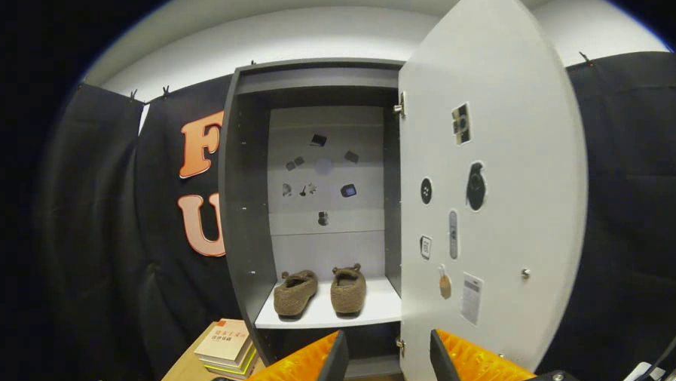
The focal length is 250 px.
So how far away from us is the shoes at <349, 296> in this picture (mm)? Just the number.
473
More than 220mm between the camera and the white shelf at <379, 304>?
yes
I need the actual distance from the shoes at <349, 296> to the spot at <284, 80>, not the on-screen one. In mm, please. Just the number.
543
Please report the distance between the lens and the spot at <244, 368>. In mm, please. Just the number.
515
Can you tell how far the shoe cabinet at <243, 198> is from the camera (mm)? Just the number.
521
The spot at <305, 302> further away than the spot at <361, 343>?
no
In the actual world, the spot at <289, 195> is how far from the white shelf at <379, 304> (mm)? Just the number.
428
